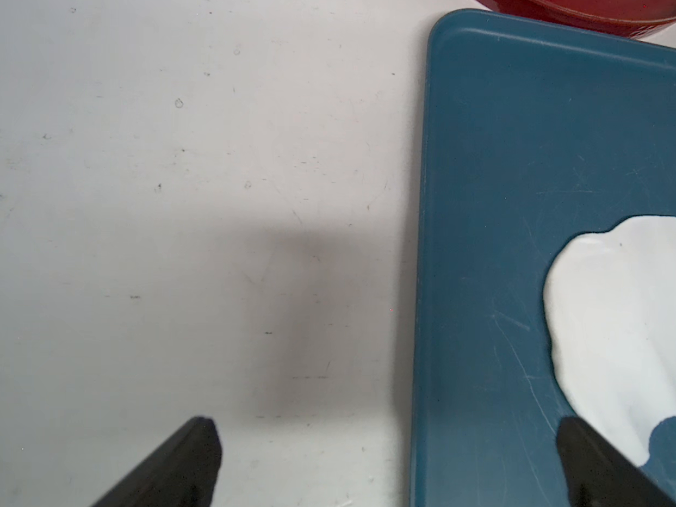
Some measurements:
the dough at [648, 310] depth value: 18.0 cm
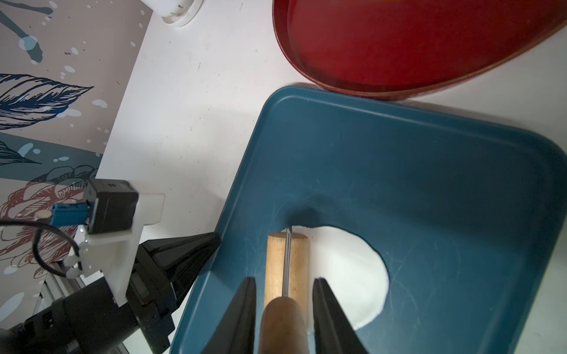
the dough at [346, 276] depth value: 18.8 cm
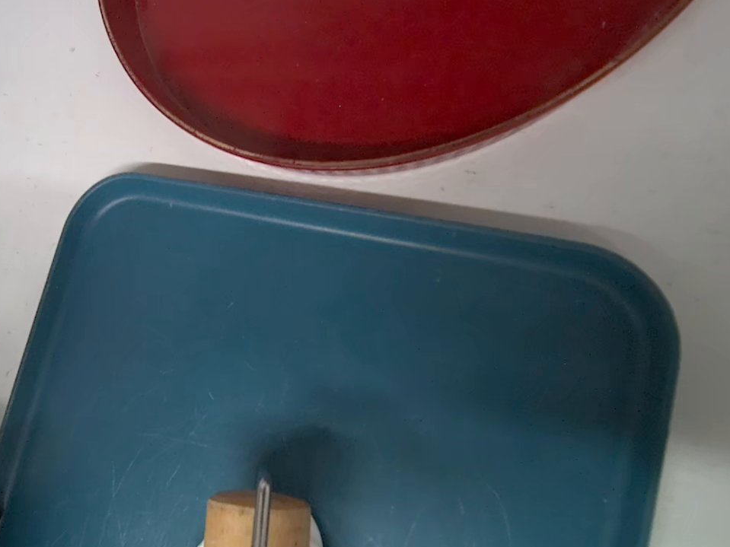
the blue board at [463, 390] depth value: 20.8 cm
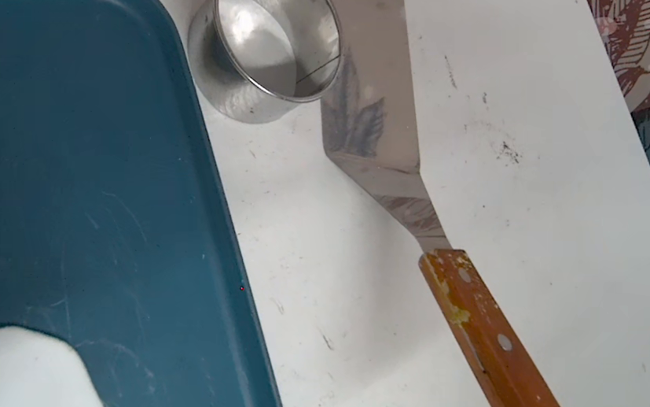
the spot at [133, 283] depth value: 20.1 cm
